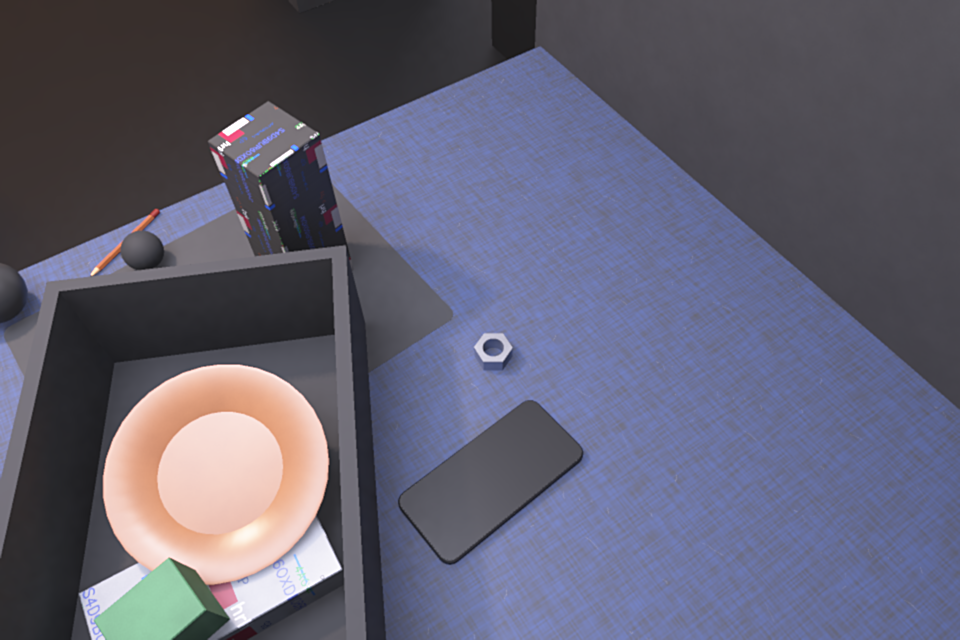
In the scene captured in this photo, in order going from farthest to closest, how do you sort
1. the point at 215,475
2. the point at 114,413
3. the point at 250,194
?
the point at 114,413
the point at 250,194
the point at 215,475

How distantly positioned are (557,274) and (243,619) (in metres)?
0.444

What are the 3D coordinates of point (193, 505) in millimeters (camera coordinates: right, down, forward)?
(-232, 150, 625)

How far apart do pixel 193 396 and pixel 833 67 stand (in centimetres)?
60.9

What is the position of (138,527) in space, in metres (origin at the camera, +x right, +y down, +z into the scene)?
(-0.269, 0.163, 0.608)

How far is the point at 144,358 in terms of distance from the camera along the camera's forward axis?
0.762 m

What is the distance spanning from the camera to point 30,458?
587 millimetres

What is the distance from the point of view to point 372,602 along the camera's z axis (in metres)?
0.553

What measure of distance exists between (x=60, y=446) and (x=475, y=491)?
34.5cm

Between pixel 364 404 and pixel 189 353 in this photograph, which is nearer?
pixel 364 404

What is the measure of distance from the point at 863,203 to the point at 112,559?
28.52 inches

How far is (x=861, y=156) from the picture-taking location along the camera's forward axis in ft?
2.215

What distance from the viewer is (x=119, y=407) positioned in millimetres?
732

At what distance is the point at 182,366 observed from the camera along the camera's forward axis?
75.7 centimetres

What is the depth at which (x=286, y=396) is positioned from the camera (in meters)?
0.653

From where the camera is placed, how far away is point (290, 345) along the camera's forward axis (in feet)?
2.521

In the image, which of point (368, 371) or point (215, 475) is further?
point (368, 371)
